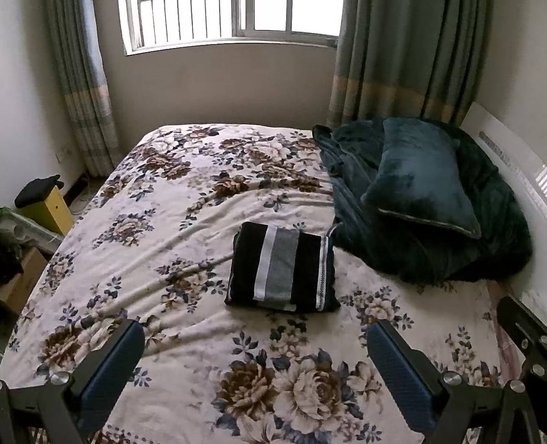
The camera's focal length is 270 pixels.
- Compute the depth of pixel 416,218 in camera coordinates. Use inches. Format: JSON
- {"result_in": 30}
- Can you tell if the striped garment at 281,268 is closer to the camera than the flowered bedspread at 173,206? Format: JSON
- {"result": true}
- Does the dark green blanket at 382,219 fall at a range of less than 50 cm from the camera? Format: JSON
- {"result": false}
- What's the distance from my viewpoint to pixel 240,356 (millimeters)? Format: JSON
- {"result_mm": 593}
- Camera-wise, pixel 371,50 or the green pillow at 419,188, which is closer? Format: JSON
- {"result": "green pillow at 419,188"}
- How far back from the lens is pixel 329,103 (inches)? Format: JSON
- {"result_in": 64}
